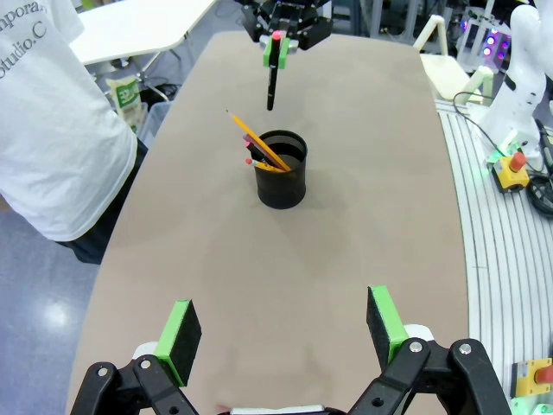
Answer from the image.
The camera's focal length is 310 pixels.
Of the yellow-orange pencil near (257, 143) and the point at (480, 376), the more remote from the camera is the yellow-orange pencil near (257, 143).
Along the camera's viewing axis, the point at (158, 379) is 8.9 cm out.
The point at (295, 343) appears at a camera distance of 40.9 cm.
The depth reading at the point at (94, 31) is 98.9 cm.
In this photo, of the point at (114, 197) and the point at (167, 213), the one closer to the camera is the point at (167, 213).
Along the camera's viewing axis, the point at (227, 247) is 48.7 cm out.
